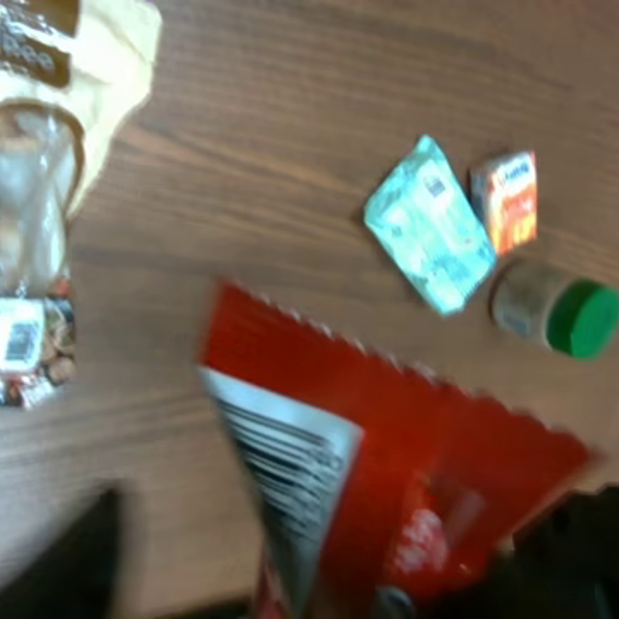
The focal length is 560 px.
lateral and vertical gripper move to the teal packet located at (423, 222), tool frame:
116 mm to the right and 51 mm down.
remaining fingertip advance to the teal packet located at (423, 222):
328 mm.
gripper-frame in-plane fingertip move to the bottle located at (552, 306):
239 mm to the right and 129 mm down.
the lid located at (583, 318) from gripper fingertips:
443 mm.
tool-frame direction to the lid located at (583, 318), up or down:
Down.
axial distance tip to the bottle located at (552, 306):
348 mm.
